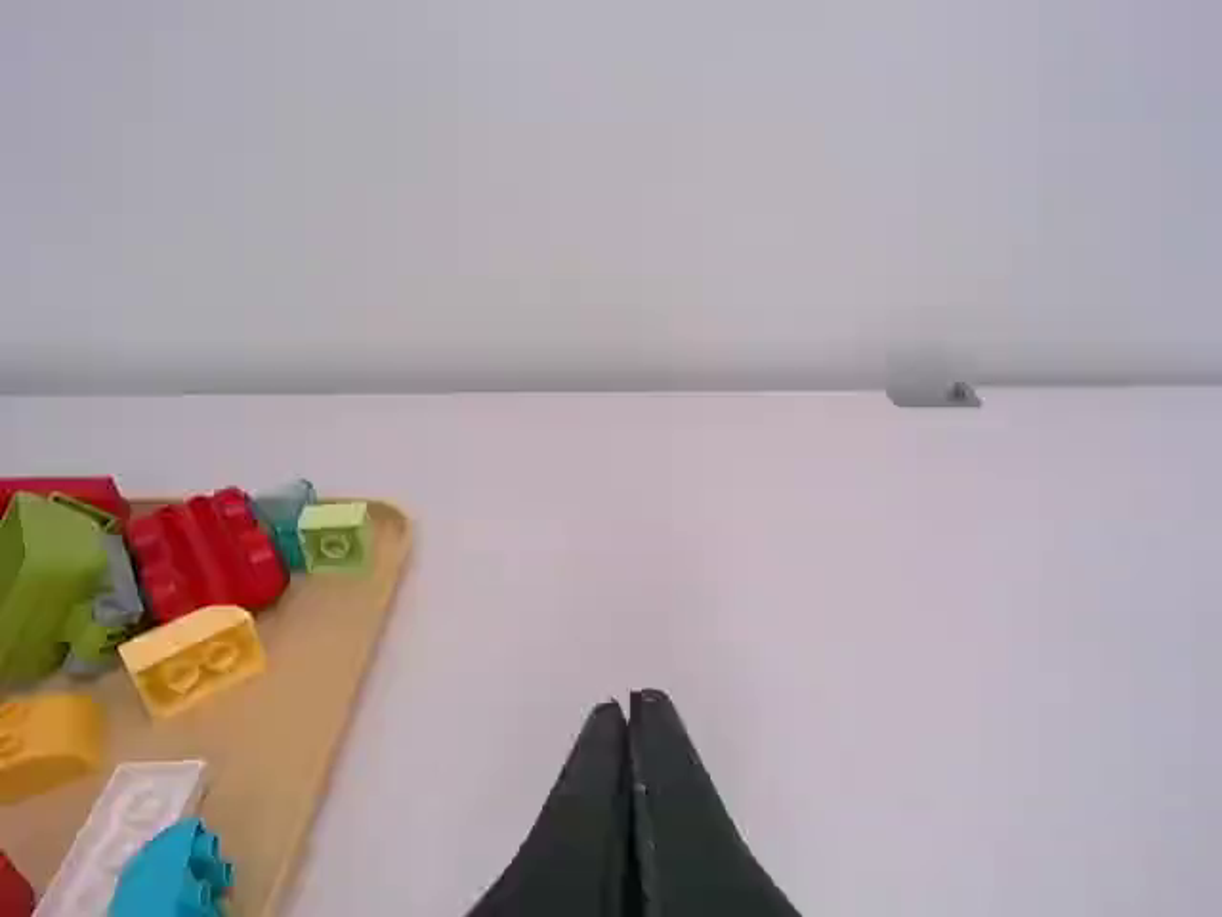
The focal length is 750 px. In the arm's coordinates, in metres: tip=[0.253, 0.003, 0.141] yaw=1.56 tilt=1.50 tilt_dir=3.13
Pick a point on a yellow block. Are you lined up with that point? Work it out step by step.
Yellow block: pixel (205, 650)
Where the gripper would land if lowered vertically: below the image
Gap right in the image ≈ -0.180 m
Gap up in the image ≈ 0.166 m
Image right, in the arm's axes = (cos(yaw), sin(yaw)) = (cos(1.56), sin(1.56)) = (0.011, 1.000)
Image up, in the arm's axes = (-sin(yaw), cos(yaw)) = (-1.000, 0.011)
Move = gap right × image right + gap up × image up = -0.180 × (0.011, 1.000) + 0.166 × (-1.000, 0.011) = (-0.168, -0.178) m
Goal = tip + move = (0.253, 0.003) + (-0.168, -0.178) = (0.085, -0.175) m
Distance to move = √((-0.168)² + (-0.178)²) = 0.245 m
Lined up (within 0.02 m)? 0.245 ≥ 0.02, so no
